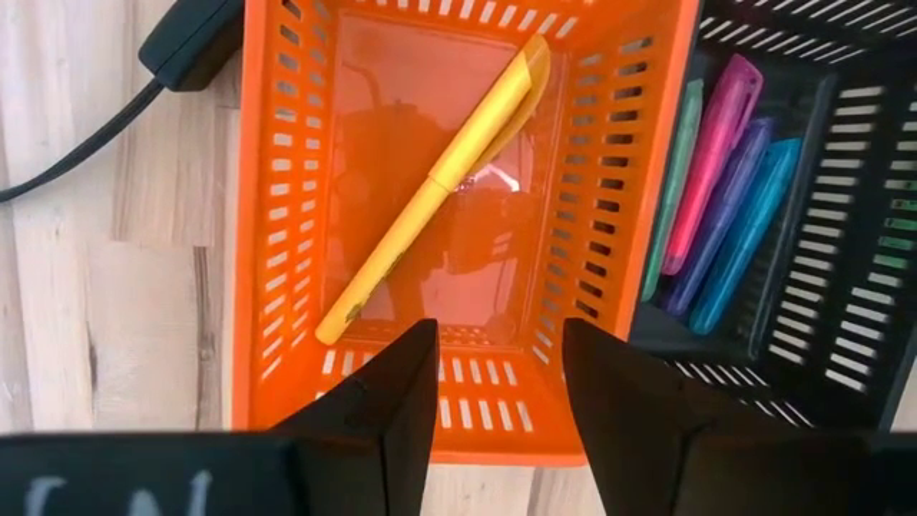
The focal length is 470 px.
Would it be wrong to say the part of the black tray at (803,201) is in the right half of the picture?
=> no
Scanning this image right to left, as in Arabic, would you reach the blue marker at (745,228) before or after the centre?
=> before
